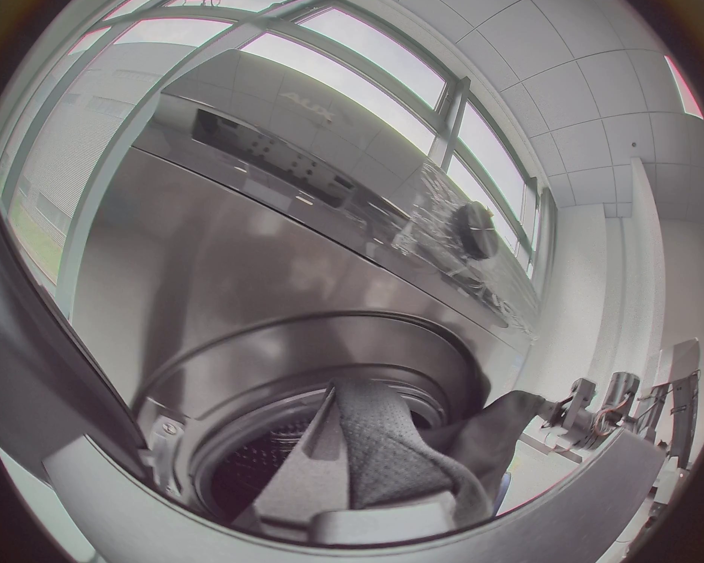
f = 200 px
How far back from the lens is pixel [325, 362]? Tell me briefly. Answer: In this image, the depth of pixel [325, 362] is roughly 6 in.
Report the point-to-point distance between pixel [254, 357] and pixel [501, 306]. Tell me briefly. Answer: From pixel [254, 357] to pixel [501, 306] it is 11 in.
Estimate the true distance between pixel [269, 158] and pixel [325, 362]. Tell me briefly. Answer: The distance of pixel [269, 158] from pixel [325, 362] is about 6 in.
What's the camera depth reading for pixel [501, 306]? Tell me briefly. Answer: Relative to the camera, pixel [501, 306] sits at a depth of 8 in.
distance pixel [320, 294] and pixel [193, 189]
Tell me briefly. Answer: The distance separating pixel [320, 294] and pixel [193, 189] is roughly 4 in.
